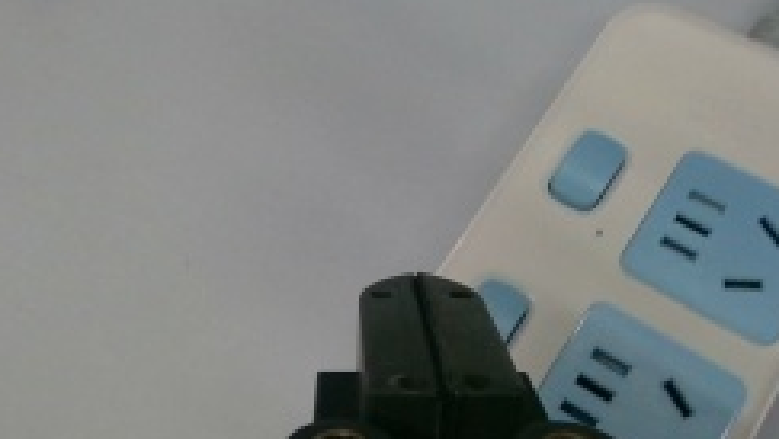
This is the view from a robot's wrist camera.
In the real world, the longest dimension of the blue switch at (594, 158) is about 1.8 centimeters.
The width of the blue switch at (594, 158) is 1.1 centimeters.
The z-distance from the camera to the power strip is 14.5 centimeters.
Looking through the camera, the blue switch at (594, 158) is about 15.2 centimeters away.
